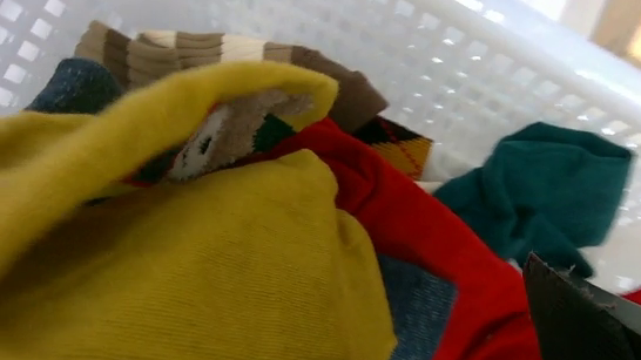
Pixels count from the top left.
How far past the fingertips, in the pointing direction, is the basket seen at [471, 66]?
About 7.7cm along the axis.
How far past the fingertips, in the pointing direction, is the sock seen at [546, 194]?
About 5.4cm along the axis.
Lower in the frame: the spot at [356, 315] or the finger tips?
The spot at [356, 315] is lower in the frame.
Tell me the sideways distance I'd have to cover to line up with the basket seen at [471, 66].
From here, 3.3cm to the right.
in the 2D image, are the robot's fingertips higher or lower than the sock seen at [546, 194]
The robot's fingertips are lower in the 2D image.
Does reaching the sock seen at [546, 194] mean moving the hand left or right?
I'm going with right.
